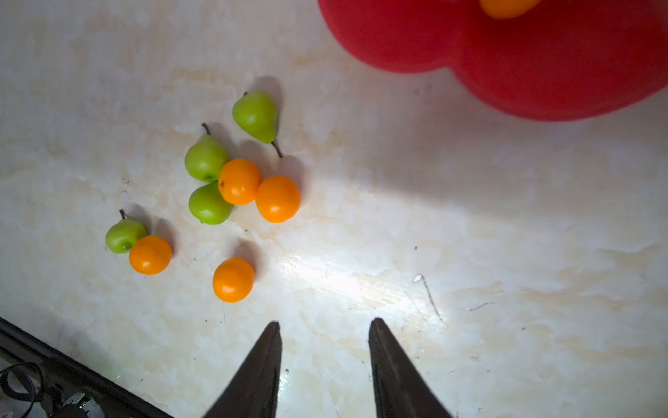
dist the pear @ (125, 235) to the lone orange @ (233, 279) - 0.119 meters
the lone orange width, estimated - 0.032 meters
